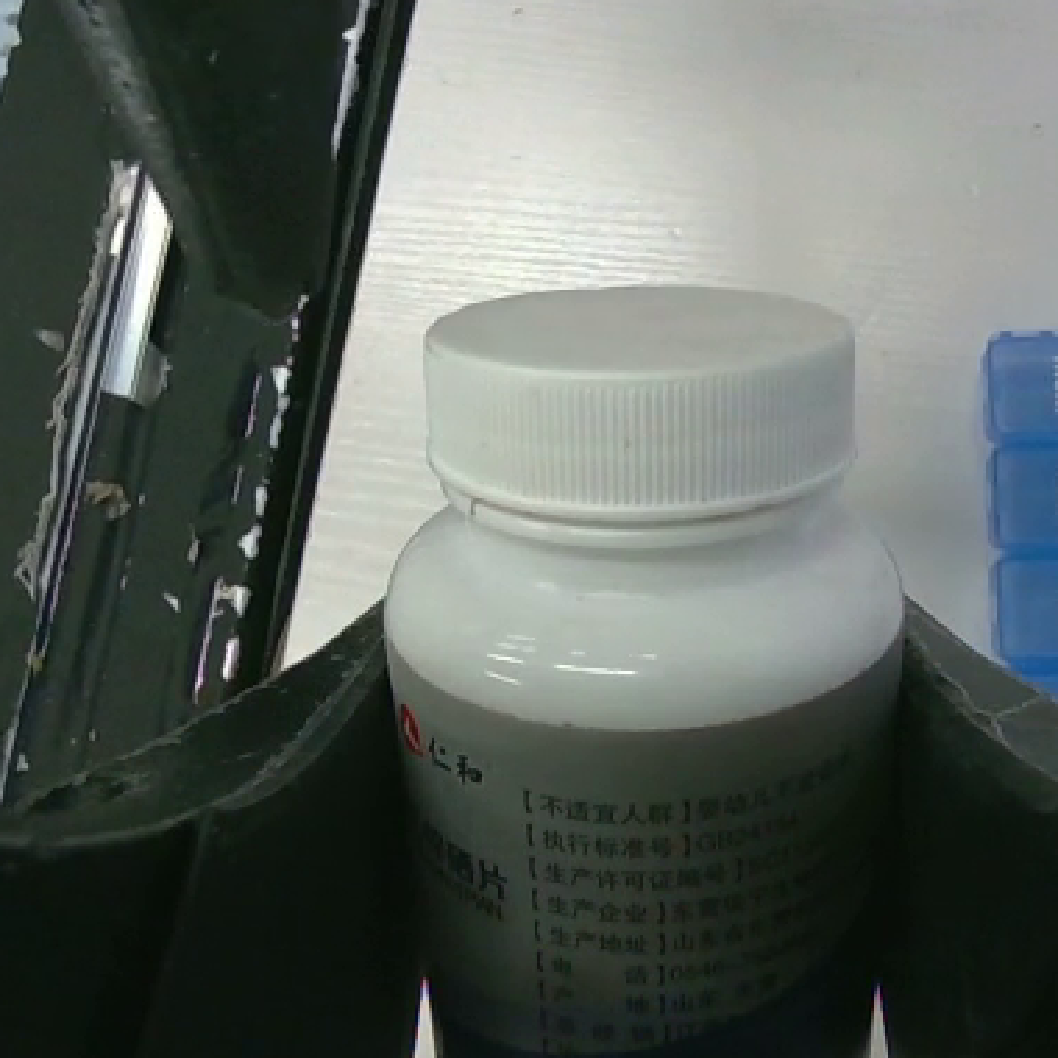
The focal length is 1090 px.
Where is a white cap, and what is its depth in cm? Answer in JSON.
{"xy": [613, 402], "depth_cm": 8.1}
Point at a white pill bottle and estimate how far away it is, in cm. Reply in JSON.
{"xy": [644, 619], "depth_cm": 8.4}
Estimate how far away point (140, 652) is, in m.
0.31
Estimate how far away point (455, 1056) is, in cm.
10.3
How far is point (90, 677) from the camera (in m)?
0.31
